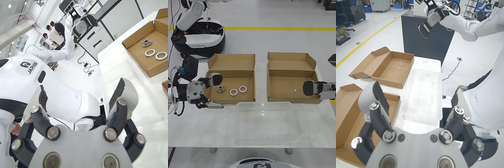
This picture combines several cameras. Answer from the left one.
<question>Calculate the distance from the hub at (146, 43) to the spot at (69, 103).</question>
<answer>59.5 centimeters.</answer>
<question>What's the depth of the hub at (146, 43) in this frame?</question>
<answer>44.5 centimeters.</answer>
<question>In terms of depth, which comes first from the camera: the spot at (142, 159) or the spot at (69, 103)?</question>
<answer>The spot at (142, 159).</answer>
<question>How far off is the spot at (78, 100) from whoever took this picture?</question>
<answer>46.6 centimeters.</answer>
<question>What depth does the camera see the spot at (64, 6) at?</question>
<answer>28.4 centimeters.</answer>
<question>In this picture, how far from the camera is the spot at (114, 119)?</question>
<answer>6.5 centimeters.</answer>
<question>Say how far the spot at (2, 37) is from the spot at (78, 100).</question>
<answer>590.2 centimeters.</answer>
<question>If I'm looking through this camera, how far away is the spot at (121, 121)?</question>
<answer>6.4 centimeters.</answer>
